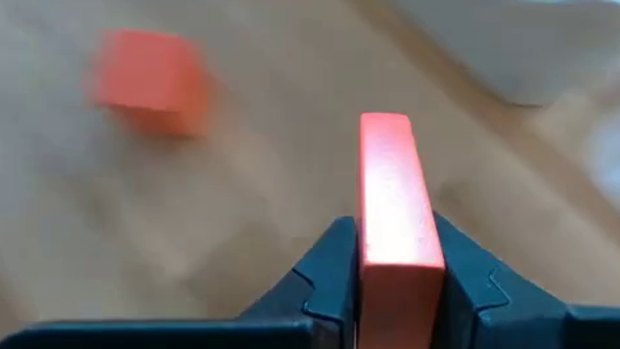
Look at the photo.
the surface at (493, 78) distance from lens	17.7 centimeters.
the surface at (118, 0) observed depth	19.7 centimeters.
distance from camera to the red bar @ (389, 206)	8.9 centimeters.
